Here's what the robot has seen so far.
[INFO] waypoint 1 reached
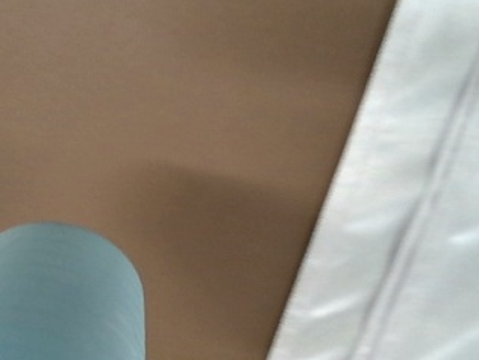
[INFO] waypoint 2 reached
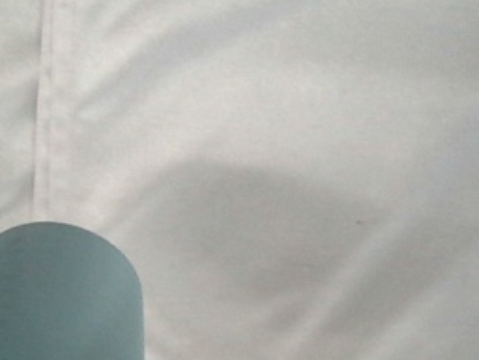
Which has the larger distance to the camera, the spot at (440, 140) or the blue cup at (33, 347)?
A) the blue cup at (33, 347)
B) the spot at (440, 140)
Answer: B
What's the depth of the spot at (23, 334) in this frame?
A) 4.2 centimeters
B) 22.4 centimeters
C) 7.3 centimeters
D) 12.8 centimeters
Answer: D
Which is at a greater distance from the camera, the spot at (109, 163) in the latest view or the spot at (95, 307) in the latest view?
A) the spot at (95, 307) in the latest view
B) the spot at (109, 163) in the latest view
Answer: B
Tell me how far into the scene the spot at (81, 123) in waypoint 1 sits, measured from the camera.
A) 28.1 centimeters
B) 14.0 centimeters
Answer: A
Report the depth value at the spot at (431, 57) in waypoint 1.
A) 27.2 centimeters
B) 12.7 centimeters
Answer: A
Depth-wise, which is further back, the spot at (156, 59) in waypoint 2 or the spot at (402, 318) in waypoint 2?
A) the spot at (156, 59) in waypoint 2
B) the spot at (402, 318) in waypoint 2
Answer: B
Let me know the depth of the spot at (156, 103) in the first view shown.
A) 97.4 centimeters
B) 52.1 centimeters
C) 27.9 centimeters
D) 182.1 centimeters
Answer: C
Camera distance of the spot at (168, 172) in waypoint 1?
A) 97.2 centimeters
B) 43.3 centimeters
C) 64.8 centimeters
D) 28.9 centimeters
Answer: D
